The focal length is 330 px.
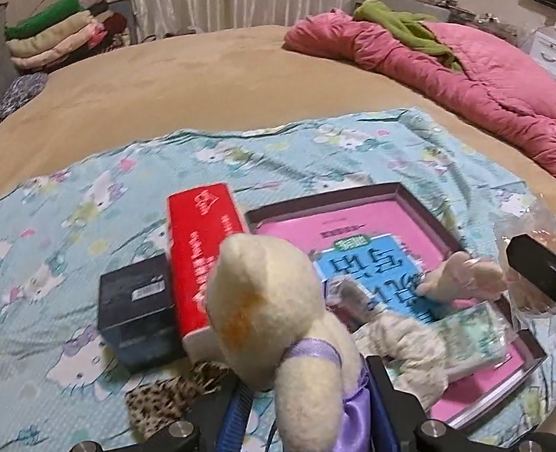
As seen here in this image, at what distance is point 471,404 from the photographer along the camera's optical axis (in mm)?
234

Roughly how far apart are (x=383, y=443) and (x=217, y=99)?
77.1 centimetres

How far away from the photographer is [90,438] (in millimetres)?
214

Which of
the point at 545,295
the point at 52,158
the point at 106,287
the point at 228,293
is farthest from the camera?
the point at 52,158

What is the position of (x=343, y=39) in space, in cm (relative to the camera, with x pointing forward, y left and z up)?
(95.0, -19.3, 61.7)

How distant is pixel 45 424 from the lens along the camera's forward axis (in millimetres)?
215

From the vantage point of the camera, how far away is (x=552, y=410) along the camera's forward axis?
226 millimetres

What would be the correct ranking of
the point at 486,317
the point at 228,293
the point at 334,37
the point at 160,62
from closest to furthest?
the point at 228,293 < the point at 486,317 < the point at 334,37 < the point at 160,62

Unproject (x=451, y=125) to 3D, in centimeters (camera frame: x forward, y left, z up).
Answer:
(69.4, -40.3, 25.6)

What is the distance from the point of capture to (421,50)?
88.7 centimetres

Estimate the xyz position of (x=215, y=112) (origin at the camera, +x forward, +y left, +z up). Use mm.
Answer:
(674, 134, 243)

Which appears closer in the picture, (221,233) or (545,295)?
(545,295)

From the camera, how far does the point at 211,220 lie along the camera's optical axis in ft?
0.984

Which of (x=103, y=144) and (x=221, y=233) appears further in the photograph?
(x=103, y=144)

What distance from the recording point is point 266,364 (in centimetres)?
8.4

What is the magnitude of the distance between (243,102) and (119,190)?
36.0 cm

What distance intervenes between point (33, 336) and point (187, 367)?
0.199 metres

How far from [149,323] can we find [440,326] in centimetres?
25.1

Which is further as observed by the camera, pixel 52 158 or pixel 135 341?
pixel 52 158

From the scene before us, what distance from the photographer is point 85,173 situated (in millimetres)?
516

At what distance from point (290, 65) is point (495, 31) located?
1.982 meters

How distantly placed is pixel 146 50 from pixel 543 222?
156.8 cm

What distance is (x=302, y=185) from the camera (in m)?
0.485
